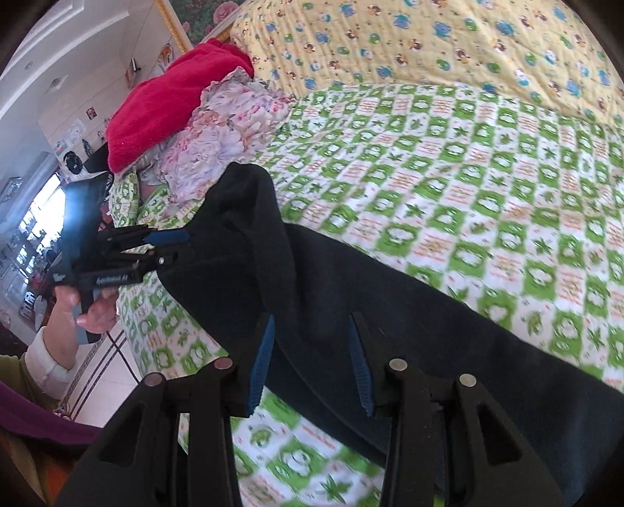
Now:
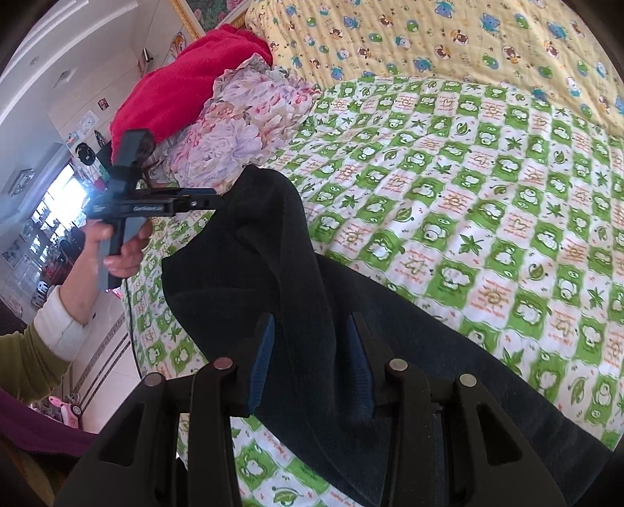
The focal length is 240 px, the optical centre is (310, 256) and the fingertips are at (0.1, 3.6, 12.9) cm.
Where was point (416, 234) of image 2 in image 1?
[368, 207]
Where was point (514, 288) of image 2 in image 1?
[454, 239]
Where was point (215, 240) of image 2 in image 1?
[202, 226]
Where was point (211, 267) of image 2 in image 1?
[199, 246]
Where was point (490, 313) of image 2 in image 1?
[431, 258]
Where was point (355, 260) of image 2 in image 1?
[317, 230]
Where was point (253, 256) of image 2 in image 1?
[235, 233]
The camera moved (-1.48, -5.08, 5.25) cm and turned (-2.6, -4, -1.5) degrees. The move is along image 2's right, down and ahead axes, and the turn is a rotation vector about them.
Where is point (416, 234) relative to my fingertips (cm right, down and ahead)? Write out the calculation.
Same point in image 1: (368, 207)
Lens distortion: small
With the camera's turn undone = (368, 207) rotated by (2.6, 4, 1.5) degrees = (388, 196)
Disparity in y = 196 - 234 = -38 px
Pixels from centre = 196 - 256 = -60 px
Depth = (focal length × move down - pixels from centre × move ahead) / disparity = (240 × (-5.08) - (-60) × 5.25) / (-38) = (-1219.2 - (-315)) / (-38) = -904.2 / (-38) = 23.8 cm
Right of the camera ≈ 11.3 cm
Down from the camera ≈ -2.3 cm
From the fingertips = (right, down, depth) - fingertips = (11.3, -2.3, 23.8) - (0.1, 3.6, 12.9) = (11.2, -5.9, 10.9) cm
Is that point where the fingertips would close? no
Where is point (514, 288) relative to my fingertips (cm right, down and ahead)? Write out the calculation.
Same point in image 1: (454, 239)
Lens distortion: too large to triangulate
Depth by eye ≈ 15.4 cm
Right of the camera ≈ 18.1 cm
Down from the camera ≈ 2.8 cm
From the fingertips = (right, down, depth) - fingertips = (18.1, 2.8, 15.4) - (0.1, 3.6, 12.9) = (18.0, -0.8, 2.5) cm
Is that point where the fingertips would close? no
